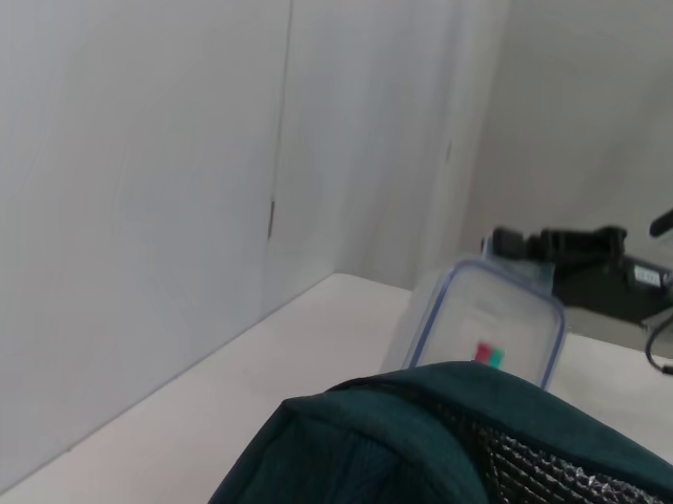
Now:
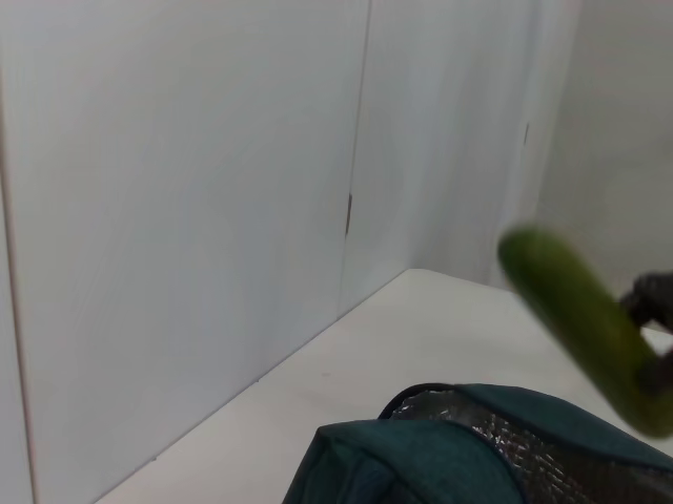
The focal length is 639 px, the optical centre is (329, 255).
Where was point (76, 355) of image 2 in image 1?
out of view
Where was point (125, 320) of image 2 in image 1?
[39, 310]
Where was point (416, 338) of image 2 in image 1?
[337, 338]
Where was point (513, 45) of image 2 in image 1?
[433, 65]
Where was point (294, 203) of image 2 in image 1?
[215, 203]
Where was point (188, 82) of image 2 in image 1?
[104, 81]
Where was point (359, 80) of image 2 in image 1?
[278, 89]
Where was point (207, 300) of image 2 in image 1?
[125, 295]
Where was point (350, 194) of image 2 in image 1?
[272, 198]
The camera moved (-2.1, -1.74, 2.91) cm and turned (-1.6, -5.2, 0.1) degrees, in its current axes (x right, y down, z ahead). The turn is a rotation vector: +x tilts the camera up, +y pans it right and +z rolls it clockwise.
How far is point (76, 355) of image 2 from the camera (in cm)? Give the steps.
Same point in image 1: out of view, so can't triangulate
Estimated depth ≈ 38.0 cm
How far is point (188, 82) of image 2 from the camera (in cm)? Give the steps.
Same point in image 1: (104, 81)
Lens distortion: small
Without the rotation = (104, 81) rotated by (1.6, 5.2, -0.1) degrees = (166, 67)
Disparity in x = 166 - 188 = -22 px
Pixels from centre = 166 - 329 = -163 px
Depth = (focal length · move right - pixels from centre · move ahead) / disparity = (639 · (-2.1) - (-163) · 2.91) / (-22) = (-1341.9 - (-474.33)) / (-22) = -867.57 / (-22) = 39.4 cm
